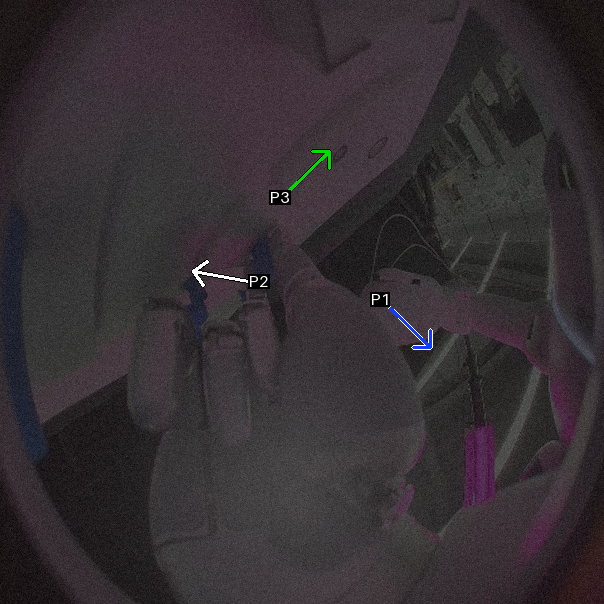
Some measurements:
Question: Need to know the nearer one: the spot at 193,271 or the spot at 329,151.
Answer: the spot at 329,151

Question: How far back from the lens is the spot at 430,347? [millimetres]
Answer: 1084 mm

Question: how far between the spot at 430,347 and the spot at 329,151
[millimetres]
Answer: 1497 mm

